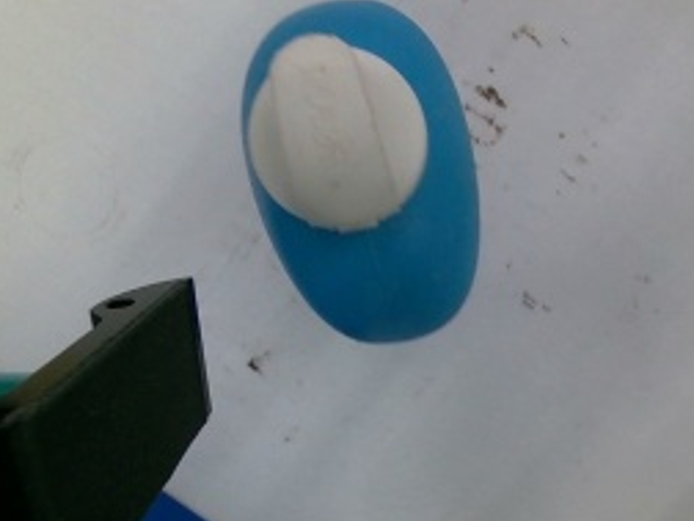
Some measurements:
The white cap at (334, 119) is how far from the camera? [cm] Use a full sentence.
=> The white cap at (334, 119) appears at a camera distance of 9.9cm.
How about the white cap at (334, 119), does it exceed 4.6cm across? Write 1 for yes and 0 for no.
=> 0
